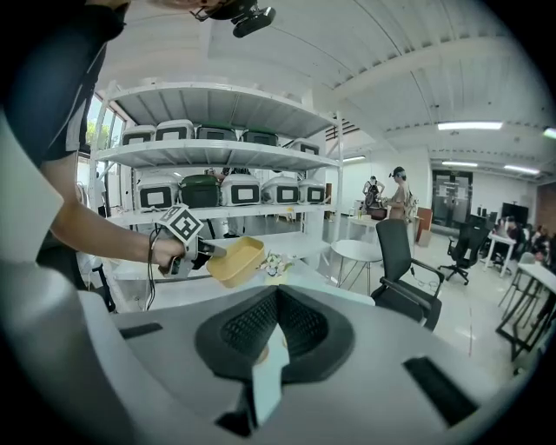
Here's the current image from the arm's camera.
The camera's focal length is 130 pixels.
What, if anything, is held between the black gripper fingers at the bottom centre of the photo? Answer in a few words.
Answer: Nothing clearly visible
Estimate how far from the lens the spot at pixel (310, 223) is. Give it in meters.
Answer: about 1.709m
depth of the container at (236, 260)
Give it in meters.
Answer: about 0.374m
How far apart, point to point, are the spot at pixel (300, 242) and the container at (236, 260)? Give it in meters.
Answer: about 1.079m
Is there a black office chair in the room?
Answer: Yes, there is
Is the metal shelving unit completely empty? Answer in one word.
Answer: No
